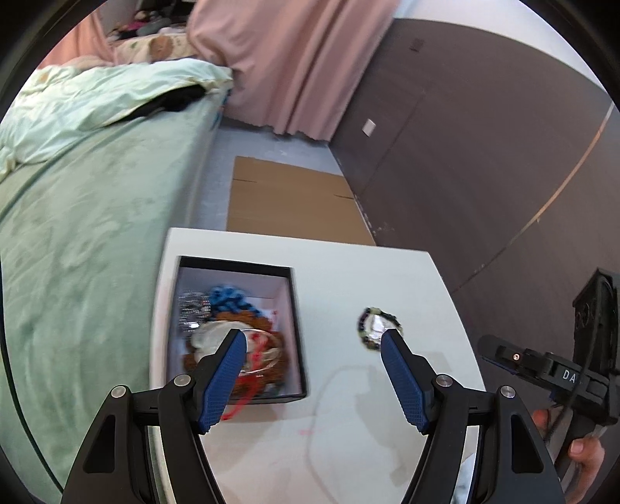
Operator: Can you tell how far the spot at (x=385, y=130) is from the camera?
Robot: 1052 millimeters.
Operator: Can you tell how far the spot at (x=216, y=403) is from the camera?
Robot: 72 millimeters.
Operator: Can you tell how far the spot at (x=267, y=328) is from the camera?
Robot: 205 millimeters.
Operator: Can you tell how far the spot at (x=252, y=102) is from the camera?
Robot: 1215 millimeters.
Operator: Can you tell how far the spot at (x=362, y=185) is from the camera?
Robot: 1249 millimeters.
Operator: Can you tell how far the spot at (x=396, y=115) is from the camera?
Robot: 964 millimeters.
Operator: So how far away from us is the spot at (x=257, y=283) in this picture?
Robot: 226 millimeters.
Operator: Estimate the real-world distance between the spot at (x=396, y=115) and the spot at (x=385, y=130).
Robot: 108 millimeters.
